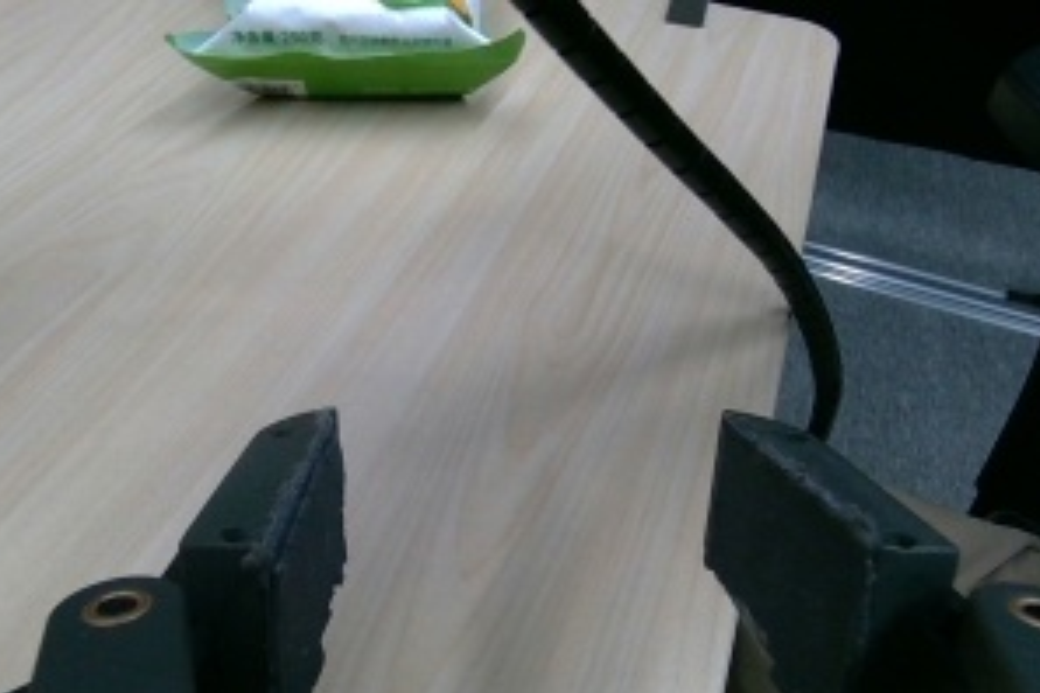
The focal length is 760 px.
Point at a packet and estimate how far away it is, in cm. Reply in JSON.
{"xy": [295, 47], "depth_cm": 31.3}
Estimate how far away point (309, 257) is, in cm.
27.8
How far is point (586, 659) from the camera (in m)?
0.185
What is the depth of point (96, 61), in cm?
36.7
